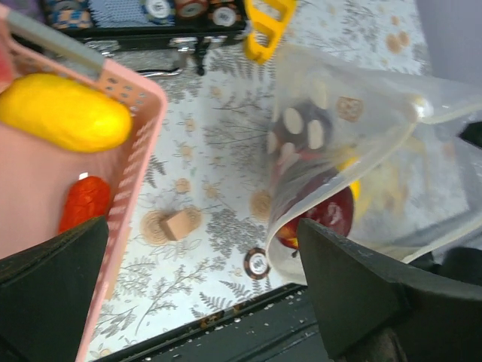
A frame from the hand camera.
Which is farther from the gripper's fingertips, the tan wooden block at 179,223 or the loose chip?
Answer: loose chip
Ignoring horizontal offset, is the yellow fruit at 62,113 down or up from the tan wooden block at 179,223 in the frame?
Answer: up
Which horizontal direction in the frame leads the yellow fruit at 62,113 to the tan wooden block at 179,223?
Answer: right
